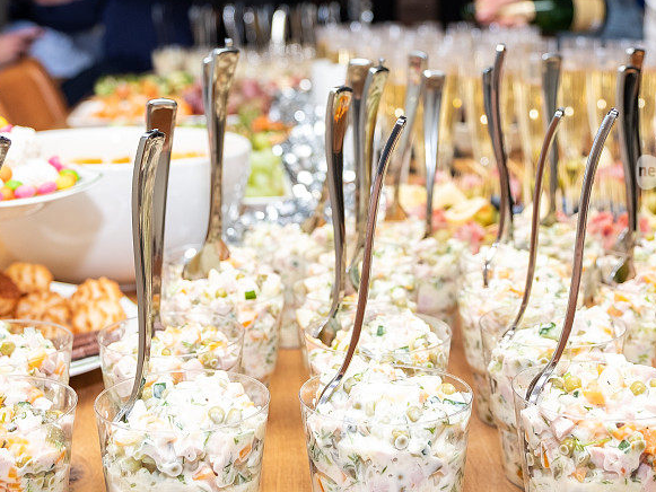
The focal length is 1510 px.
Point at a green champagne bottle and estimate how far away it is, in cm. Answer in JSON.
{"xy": [557, 11], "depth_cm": 294.8}
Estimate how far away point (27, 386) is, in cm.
128.7
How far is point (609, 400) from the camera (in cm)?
125.9
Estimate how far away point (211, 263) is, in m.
1.589
